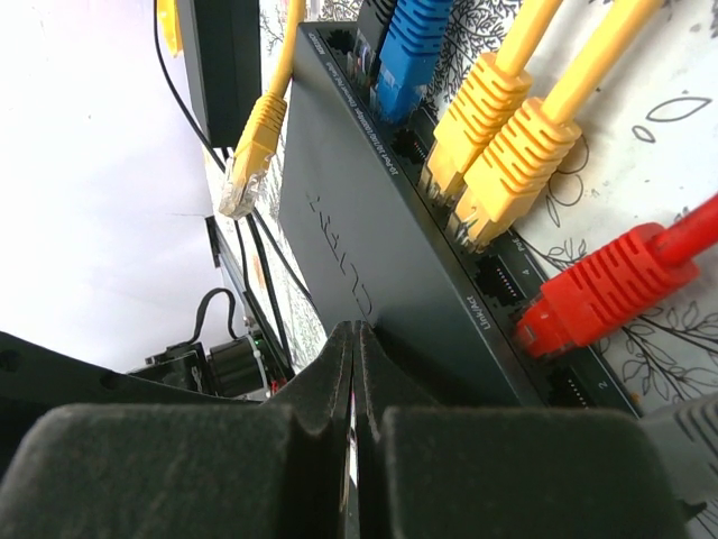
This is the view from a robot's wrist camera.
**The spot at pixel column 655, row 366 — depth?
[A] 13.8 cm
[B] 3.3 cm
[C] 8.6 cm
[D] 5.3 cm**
[C]

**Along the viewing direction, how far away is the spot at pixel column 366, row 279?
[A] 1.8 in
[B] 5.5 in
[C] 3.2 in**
[B]

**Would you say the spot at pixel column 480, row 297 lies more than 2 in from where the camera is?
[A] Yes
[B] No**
[A]

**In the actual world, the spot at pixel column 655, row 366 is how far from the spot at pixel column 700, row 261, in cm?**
2.4 cm.

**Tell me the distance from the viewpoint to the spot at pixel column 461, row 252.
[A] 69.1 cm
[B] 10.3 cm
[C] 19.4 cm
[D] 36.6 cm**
[B]

